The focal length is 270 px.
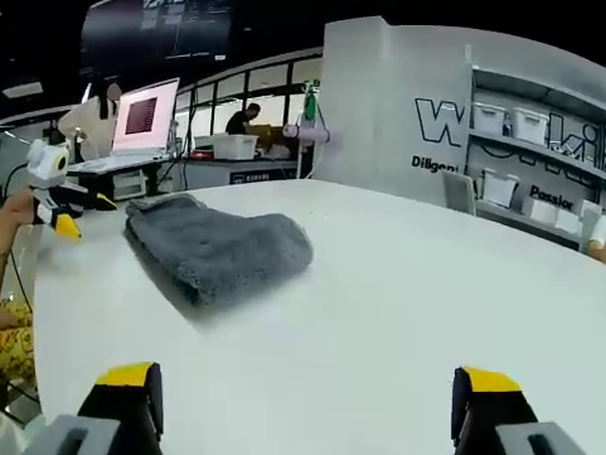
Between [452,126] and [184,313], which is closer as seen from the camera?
[184,313]

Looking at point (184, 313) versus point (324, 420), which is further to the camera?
point (184, 313)

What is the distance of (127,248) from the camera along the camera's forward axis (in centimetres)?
37.5

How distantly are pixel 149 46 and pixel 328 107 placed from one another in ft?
8.038

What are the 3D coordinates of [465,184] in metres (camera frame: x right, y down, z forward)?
(0.854, -0.238, 1.204)

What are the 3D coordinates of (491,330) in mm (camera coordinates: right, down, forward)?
(220, 117, 234)

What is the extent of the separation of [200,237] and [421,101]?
2737 millimetres

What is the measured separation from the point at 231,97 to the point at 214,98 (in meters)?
0.571

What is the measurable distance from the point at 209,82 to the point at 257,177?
12.597 ft

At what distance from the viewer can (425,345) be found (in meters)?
0.220

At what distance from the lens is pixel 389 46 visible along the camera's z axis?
232.3cm

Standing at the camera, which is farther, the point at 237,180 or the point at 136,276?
the point at 237,180

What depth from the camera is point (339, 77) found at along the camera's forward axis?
2622 mm

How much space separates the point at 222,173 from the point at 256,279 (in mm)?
2271

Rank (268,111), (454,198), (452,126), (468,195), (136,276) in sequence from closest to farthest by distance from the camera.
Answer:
(136,276)
(468,195)
(454,198)
(452,126)
(268,111)

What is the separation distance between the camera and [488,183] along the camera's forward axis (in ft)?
5.796

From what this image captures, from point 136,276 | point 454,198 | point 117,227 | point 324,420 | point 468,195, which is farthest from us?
point 454,198

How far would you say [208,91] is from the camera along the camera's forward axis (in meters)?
4.948

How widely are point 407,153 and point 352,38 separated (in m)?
1.475

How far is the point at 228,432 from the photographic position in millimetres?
126

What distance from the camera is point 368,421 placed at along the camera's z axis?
142 millimetres

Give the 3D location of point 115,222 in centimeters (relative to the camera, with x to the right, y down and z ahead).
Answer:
(-43.0, -1.8, 50.0)

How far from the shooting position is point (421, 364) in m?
0.195
